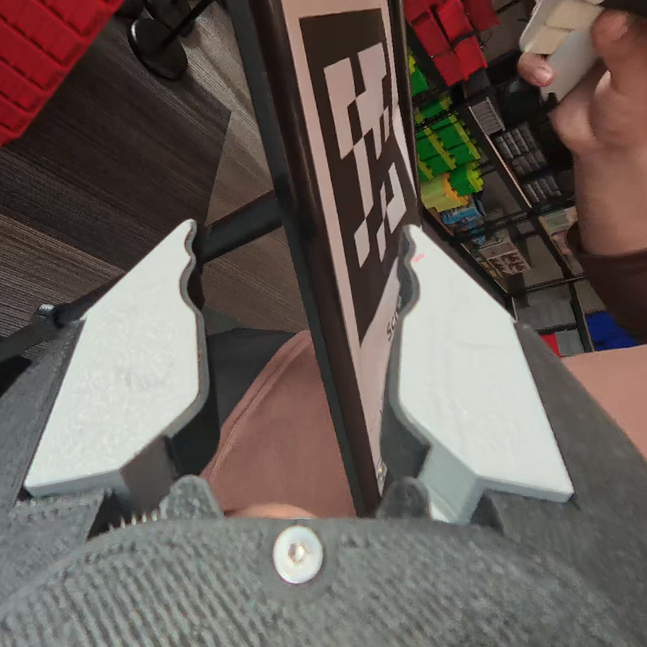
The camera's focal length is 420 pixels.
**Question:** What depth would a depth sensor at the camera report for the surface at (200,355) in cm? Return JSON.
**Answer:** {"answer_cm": 8.3}

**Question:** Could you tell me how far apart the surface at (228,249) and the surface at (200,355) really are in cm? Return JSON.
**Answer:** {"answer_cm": 28.3}

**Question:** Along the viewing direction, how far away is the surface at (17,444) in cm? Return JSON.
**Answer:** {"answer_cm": 6.7}

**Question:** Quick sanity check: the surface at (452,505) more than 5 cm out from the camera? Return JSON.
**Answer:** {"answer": true}

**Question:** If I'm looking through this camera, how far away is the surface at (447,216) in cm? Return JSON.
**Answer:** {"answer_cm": 324.3}

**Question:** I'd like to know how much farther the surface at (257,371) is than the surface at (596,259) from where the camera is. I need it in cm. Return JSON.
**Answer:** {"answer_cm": 13.4}

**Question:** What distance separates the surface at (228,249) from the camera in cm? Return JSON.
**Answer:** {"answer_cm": 35.0}

